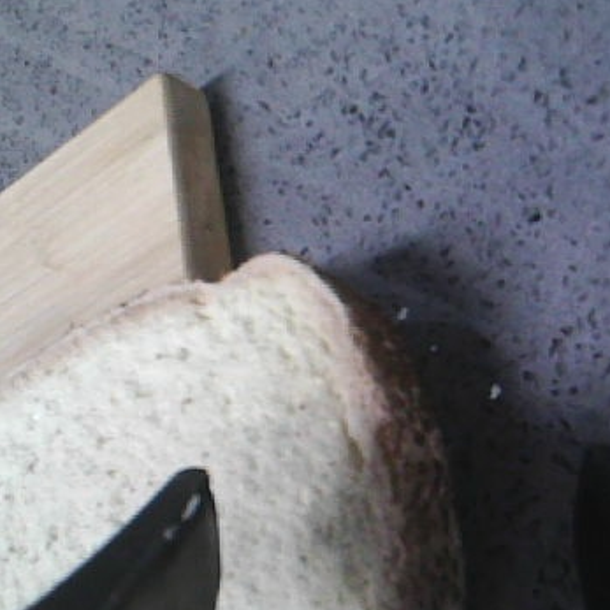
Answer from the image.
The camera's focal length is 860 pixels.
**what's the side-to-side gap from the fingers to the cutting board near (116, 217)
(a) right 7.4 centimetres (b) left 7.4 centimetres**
(b) left 7.4 centimetres

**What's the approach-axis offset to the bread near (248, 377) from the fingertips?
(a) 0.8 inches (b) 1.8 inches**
(b) 1.8 inches

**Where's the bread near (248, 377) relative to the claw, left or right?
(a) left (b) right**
(a) left

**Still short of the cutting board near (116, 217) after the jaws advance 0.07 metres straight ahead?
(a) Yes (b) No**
(a) Yes

